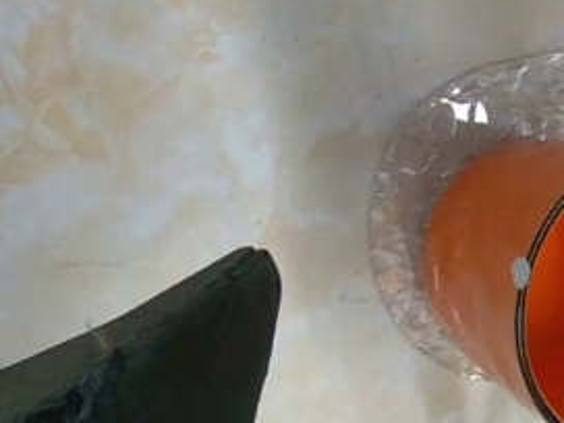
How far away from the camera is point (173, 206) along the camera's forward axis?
29.8 cm

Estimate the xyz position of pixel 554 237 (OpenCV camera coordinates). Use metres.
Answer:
(0.099, 0.010, 0.318)

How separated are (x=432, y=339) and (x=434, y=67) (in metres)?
0.10

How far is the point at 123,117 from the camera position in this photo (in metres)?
0.29

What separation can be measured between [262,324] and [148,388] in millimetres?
43

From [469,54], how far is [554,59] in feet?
0.11

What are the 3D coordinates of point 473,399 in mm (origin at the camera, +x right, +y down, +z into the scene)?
(70, 69, 328)

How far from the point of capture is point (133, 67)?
0.952 feet

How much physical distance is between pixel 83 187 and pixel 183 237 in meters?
0.03

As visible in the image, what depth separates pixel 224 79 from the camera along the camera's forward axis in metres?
0.29

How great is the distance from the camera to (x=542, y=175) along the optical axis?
0.25 metres

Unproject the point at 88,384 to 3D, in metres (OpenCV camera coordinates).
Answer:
(-0.018, 0.017, 0.098)

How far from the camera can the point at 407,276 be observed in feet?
1.03

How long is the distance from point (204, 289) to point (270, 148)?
174 mm

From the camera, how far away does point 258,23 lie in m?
0.29

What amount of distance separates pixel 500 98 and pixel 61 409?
0.815 feet

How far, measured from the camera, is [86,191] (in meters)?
0.29

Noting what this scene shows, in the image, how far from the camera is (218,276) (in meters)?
0.14
